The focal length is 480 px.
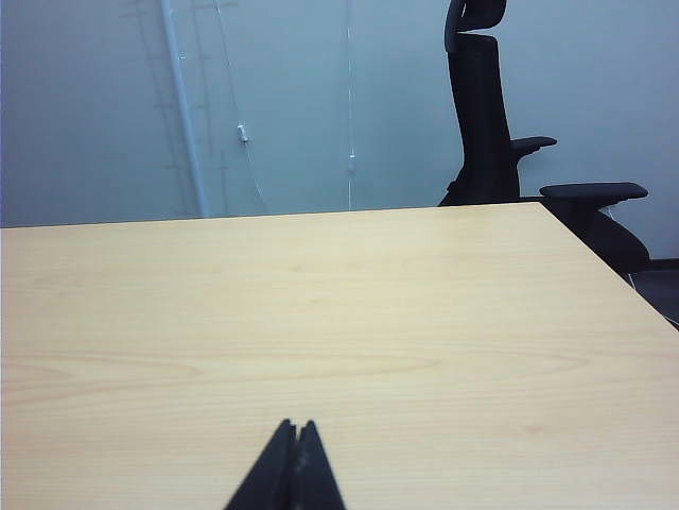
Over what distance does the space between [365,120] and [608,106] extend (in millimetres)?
901

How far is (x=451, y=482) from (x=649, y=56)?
1953 mm

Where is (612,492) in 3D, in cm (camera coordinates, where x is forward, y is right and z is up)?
(28.0, 15.5, -13.8)

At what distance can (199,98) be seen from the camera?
71.63 inches

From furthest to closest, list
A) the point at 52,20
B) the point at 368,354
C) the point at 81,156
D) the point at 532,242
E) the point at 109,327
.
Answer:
the point at 81,156 > the point at 52,20 > the point at 532,242 > the point at 109,327 > the point at 368,354

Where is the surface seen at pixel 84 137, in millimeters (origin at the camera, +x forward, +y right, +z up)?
(1891, -1018, 451)

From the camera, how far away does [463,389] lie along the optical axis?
1.198 feet

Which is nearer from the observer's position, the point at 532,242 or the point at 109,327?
the point at 109,327

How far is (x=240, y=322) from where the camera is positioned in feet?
1.529

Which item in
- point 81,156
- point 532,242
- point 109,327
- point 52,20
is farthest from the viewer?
point 81,156

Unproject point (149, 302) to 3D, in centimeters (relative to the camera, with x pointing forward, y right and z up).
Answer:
(51.2, -20.8, -5.2)

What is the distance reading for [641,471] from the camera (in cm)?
29.2

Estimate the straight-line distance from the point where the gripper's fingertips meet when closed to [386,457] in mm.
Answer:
237

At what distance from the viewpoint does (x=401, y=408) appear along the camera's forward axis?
0.350 meters

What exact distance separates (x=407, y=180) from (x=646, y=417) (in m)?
1.644

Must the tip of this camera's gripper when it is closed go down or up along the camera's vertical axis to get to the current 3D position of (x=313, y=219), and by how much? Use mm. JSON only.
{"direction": "up", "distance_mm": 88}

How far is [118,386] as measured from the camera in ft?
1.275

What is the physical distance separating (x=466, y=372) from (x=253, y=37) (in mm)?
1656

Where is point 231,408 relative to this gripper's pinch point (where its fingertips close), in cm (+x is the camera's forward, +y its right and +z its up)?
(26.3, -7.5, -7.8)

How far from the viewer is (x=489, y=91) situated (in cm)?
120.5

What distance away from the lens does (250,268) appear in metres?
0.575

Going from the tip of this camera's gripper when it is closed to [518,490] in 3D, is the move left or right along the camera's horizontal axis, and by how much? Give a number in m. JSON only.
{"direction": "right", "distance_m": 0.110}

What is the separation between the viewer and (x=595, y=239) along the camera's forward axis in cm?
135.3

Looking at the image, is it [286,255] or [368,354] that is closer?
[368,354]

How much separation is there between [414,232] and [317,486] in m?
0.590

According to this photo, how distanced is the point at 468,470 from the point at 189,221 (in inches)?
22.33

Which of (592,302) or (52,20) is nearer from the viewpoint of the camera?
(592,302)
